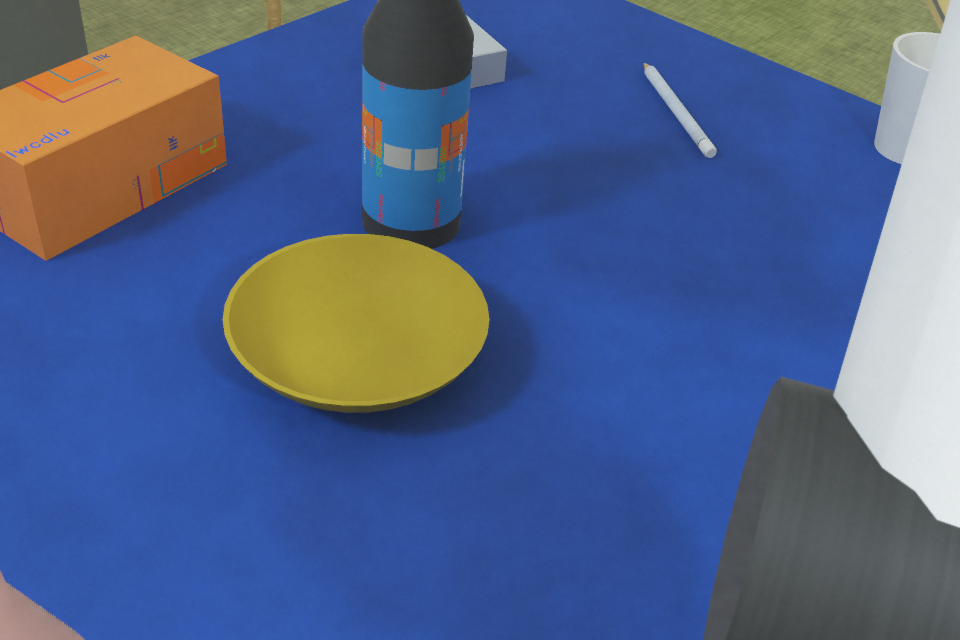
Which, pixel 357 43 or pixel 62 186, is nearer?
pixel 62 186

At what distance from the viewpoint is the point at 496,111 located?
2.572 feet

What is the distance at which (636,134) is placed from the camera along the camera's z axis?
2.537ft

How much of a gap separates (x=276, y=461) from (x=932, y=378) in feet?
1.13

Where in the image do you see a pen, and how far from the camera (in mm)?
[680, 112], 786 mm

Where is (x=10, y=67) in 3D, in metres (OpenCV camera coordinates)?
(-0.818, -0.440, 1.893)

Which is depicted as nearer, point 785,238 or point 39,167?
point 39,167

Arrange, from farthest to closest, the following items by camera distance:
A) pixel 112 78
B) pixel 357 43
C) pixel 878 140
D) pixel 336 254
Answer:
pixel 357 43 → pixel 878 140 → pixel 112 78 → pixel 336 254

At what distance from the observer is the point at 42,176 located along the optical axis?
0.59m

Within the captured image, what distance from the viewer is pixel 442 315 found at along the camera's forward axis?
1.934ft

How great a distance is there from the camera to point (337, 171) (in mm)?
710

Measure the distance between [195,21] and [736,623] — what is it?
2.29m

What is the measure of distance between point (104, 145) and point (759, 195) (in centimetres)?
41.4

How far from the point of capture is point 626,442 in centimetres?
54.4

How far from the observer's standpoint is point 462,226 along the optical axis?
0.67 m

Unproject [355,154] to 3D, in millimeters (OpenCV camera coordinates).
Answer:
(-83, -111, 727)

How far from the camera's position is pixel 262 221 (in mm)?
662

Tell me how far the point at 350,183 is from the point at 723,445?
11.74 inches

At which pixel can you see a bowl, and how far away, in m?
(356, 322), 0.592 m
